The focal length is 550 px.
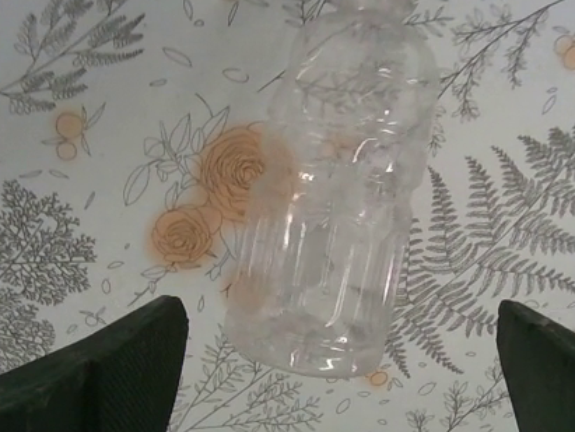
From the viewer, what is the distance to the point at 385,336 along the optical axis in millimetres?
272

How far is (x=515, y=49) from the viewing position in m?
0.232

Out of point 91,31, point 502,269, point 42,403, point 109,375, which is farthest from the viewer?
point 502,269

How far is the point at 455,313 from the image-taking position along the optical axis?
0.269m

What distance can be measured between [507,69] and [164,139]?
153 millimetres

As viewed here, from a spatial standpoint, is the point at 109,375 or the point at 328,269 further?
the point at 328,269

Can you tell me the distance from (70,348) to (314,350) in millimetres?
170

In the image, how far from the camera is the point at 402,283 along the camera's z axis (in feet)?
0.867

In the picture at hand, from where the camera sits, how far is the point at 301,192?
0.826ft

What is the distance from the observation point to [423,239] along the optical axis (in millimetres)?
257

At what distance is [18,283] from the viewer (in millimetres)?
267

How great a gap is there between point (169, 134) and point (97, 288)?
83 millimetres

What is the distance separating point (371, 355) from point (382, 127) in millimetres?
114

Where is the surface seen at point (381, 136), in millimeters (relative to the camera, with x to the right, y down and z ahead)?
(42, -35, 244)

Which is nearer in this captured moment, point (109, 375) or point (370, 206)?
point (109, 375)

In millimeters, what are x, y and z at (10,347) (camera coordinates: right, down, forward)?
(-135, 65, 277)

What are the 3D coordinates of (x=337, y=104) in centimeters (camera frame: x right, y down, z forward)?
(2.2, -4.9, 24.0)

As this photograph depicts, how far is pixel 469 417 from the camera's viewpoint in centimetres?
28.7

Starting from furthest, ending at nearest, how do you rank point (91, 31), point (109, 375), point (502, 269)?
point (502, 269) > point (91, 31) > point (109, 375)

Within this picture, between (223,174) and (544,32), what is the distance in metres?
0.153

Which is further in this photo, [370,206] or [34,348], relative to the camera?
[34,348]

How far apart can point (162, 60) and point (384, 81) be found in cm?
9.4

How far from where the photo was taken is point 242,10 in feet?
0.754
